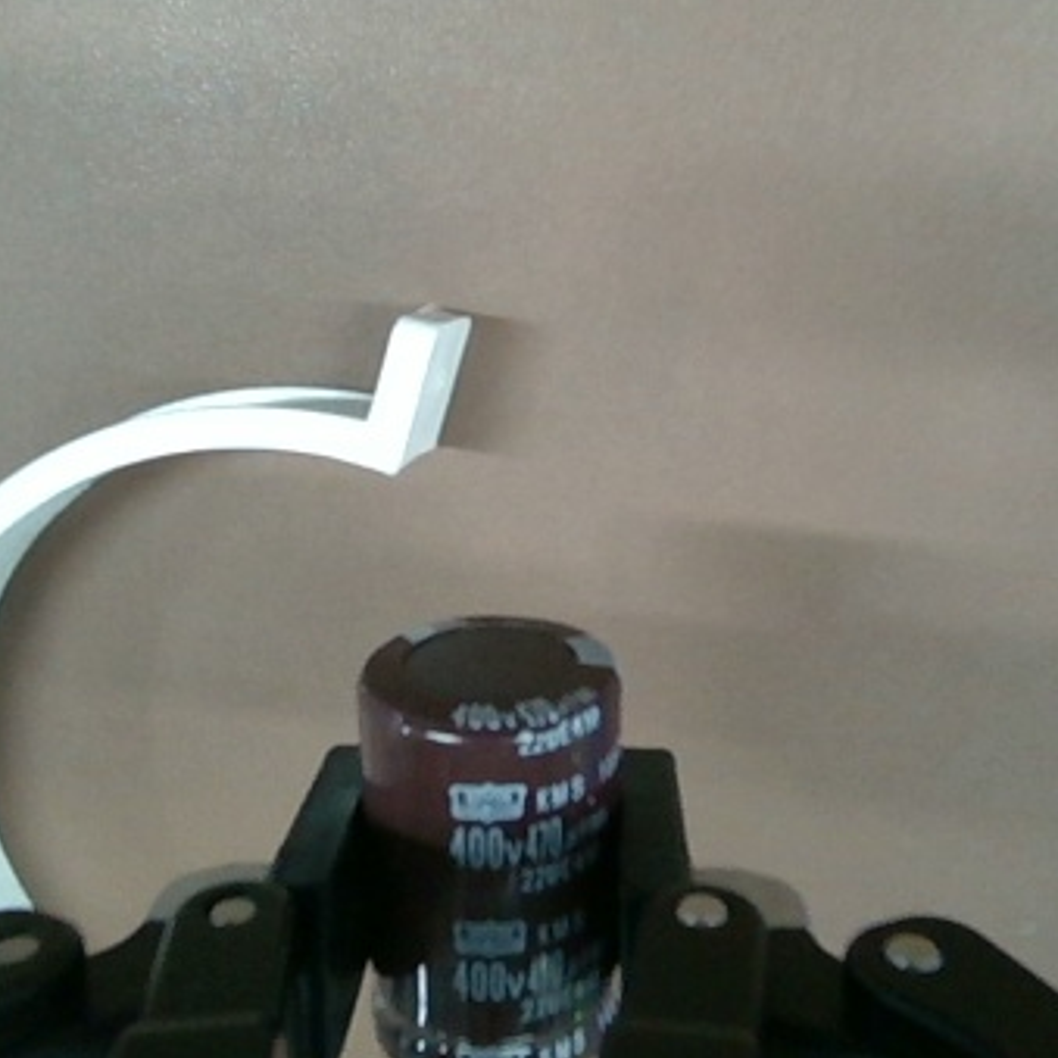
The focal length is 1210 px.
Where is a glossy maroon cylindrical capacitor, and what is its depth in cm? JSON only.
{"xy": [491, 847], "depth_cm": 13.0}
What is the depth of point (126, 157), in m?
0.218
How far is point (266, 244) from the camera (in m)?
0.218
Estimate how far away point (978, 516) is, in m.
0.211
